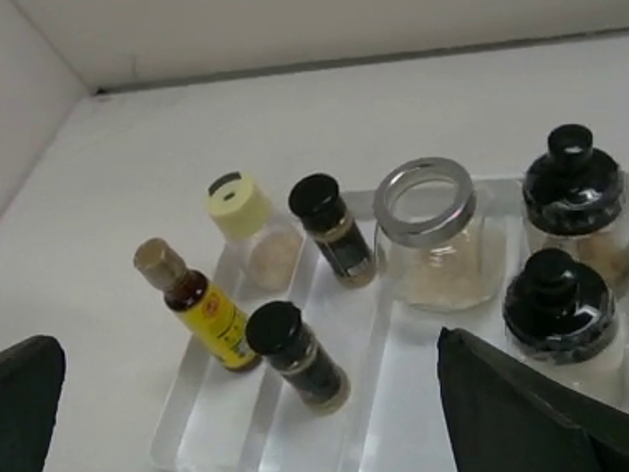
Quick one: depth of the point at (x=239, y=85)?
804 millimetres.
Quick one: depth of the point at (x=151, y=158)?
781 millimetres.
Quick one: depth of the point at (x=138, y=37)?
851 millimetres.
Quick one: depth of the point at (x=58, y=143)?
886 millimetres.
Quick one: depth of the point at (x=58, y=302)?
685 millimetres.
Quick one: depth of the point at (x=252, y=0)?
747 millimetres.
